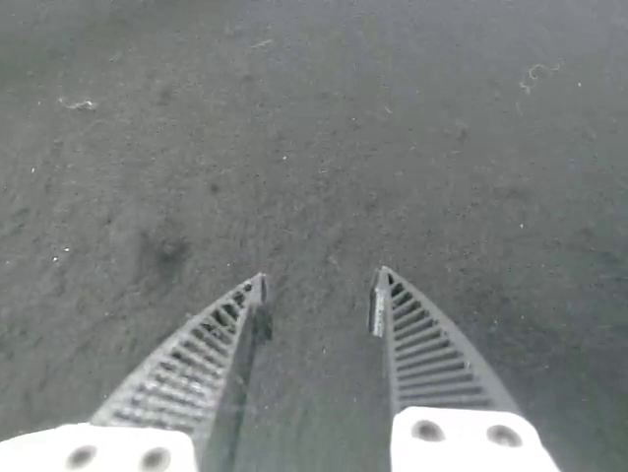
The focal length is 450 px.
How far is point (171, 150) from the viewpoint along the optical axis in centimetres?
25.1

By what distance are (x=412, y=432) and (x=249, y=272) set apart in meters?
0.140

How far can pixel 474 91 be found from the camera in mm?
258

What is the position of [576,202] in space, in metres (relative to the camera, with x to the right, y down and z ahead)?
(0.125, -0.016, 0.216)

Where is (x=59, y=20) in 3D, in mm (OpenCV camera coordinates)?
(-185, -157, 322)

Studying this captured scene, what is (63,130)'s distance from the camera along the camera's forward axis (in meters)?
0.264

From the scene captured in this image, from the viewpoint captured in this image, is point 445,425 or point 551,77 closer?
point 445,425

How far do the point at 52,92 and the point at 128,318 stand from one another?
0.173m

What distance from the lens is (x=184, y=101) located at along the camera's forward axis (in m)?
0.270

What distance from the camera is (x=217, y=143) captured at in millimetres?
251

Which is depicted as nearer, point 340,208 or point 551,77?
point 340,208

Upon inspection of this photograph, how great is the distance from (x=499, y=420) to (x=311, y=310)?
0.400 ft

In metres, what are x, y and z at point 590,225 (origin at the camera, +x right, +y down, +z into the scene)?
(0.128, -0.005, 0.209)

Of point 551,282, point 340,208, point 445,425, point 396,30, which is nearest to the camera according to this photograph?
point 445,425

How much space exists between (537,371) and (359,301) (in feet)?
0.245

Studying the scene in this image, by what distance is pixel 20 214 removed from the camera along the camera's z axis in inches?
9.23

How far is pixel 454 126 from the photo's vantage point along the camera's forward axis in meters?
0.246

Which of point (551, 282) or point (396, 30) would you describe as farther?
point (396, 30)

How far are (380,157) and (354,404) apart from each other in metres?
0.126

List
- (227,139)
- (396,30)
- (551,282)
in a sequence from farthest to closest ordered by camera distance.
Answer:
(396,30) > (227,139) > (551,282)

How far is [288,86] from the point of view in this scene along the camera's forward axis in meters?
0.271

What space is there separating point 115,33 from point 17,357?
223 mm

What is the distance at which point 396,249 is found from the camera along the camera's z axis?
0.210 metres
